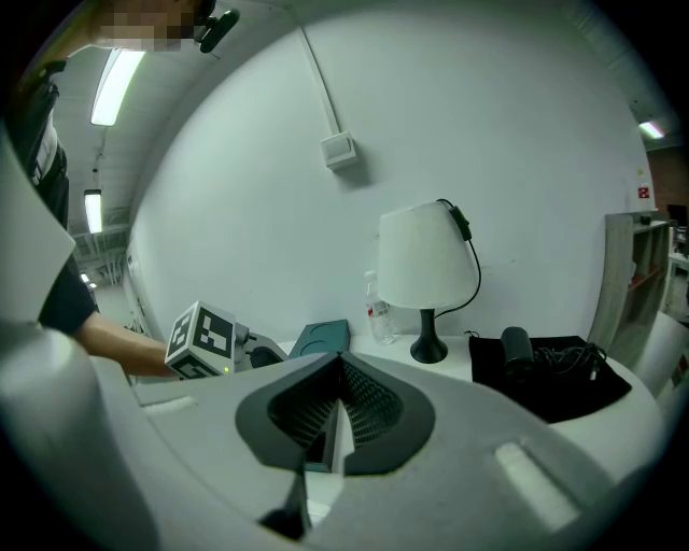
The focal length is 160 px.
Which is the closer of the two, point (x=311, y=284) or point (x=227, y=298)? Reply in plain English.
Point (x=311, y=284).
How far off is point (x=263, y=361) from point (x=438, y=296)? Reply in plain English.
I'd say 31.0cm.
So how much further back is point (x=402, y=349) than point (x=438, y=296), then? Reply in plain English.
Something like 19.0cm.
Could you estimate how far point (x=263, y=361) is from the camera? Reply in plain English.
Somewhere near 23.6cm.
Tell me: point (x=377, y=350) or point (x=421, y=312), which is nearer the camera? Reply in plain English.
Point (x=421, y=312) is in front.
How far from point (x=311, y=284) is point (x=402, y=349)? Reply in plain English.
It comes to 35.6cm.
